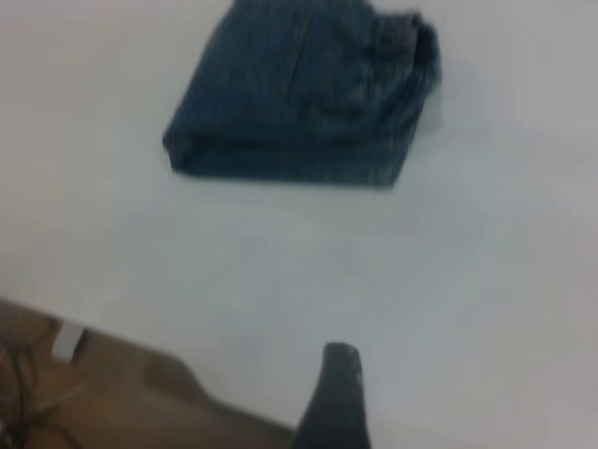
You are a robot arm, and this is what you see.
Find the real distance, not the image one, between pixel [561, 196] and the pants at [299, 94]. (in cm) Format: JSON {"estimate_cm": 27.7}
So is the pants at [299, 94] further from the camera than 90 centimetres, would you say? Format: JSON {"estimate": false}
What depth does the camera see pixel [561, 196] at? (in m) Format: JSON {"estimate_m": 0.529}
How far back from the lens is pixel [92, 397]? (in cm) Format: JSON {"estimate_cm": 121.1}
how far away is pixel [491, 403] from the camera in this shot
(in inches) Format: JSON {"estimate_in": 18.5}
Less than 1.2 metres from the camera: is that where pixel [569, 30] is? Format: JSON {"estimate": true}
